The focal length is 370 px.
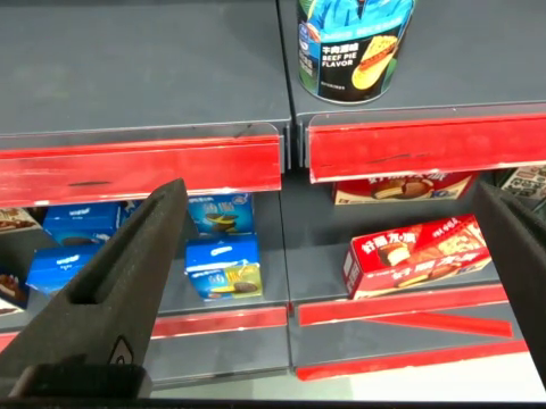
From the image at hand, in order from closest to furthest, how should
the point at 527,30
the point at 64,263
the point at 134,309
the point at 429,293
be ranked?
the point at 134,309, the point at 527,30, the point at 64,263, the point at 429,293

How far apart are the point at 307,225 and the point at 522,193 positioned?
0.39 metres

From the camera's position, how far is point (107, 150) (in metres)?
0.24

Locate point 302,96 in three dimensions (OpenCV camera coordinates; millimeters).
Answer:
(20, -74, 253)

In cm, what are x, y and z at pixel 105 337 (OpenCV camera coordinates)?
(-3.3, 2.7, 7.7)

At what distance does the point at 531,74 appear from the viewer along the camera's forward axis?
25.1 centimetres

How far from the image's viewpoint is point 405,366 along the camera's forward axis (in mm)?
917

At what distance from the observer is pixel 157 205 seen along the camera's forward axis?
10.9cm

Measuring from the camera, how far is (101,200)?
0.858ft

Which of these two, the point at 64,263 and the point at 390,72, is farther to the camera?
the point at 64,263

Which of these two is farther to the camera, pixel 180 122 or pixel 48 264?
pixel 48 264

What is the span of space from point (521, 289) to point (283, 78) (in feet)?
0.70

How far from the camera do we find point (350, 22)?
7.87 inches

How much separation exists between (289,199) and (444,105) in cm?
46.1

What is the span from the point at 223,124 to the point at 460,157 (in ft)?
0.54

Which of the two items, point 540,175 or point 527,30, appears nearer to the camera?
point 527,30

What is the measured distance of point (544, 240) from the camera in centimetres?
9.1

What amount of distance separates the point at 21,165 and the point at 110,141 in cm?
5.6

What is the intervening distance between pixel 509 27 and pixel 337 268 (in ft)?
1.40

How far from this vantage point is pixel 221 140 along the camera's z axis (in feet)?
0.79

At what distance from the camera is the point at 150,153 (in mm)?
244

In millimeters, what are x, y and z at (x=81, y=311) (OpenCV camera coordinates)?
(-38, 22, 78)

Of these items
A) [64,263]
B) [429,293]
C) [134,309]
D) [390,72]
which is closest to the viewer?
[134,309]
